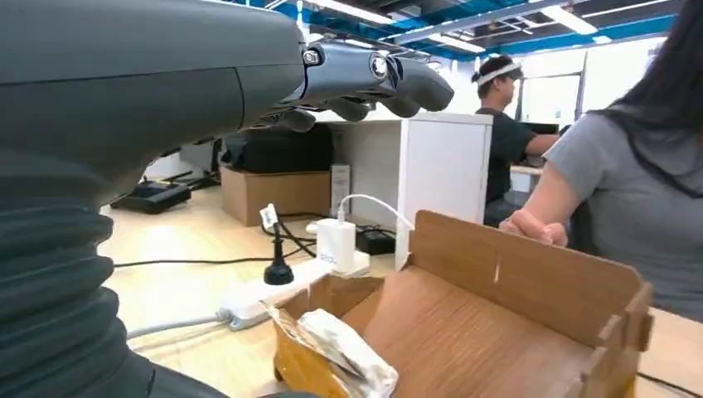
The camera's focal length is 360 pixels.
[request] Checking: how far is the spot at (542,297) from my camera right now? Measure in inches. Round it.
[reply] 10
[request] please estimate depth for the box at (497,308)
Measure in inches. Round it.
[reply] 11
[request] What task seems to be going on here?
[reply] Unclear; perhaps reaching over a desk near an open box.
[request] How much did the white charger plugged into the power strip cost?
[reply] I can't tell its price from what I see.
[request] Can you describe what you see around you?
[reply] A dark robotic hand reaches over a light wooden desk that holds an open brown cardboard box, a white power strip with things plugged in, and some cables. Behind it are a white partition and another cardboard box with a black item on top. Two people are on the right, one in a grey top nearby and one further back wearing a dark shirt and something white on their head.
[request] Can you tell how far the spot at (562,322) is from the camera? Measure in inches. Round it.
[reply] 10
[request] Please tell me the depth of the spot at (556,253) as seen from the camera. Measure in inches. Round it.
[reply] 10
